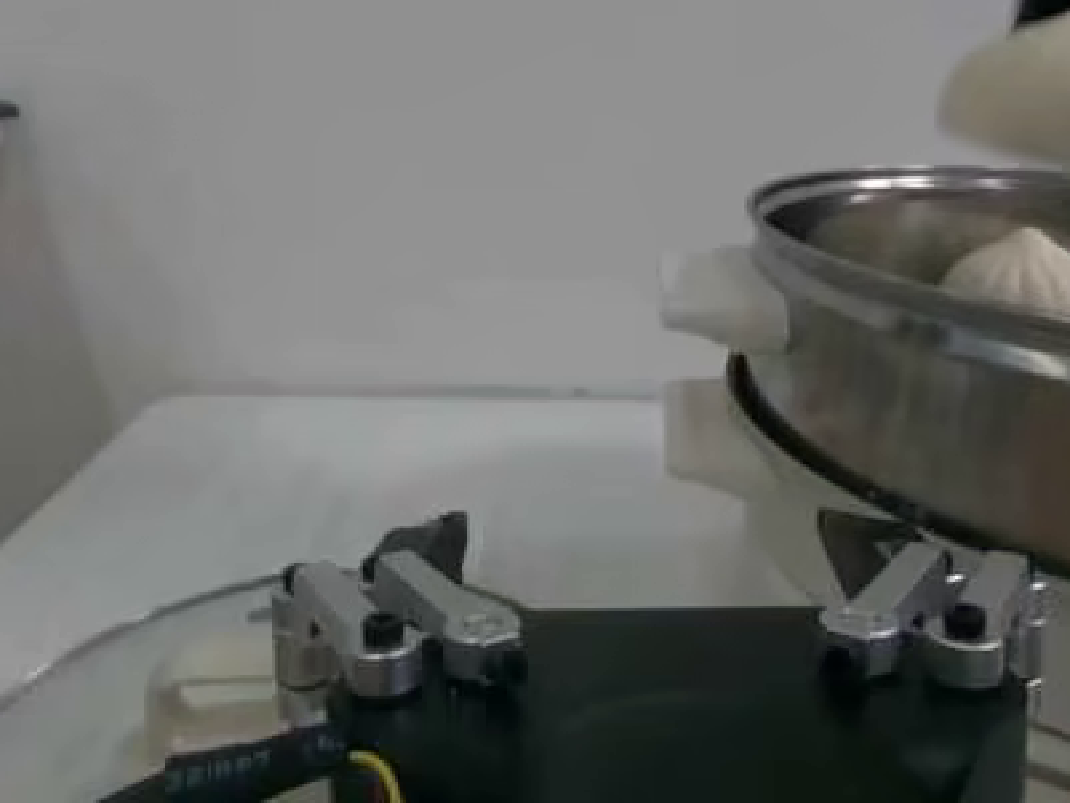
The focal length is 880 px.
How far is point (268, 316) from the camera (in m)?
0.671
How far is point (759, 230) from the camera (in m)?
0.330
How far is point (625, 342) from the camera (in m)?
0.691
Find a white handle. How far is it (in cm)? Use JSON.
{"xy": [727, 302], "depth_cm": 31.4}
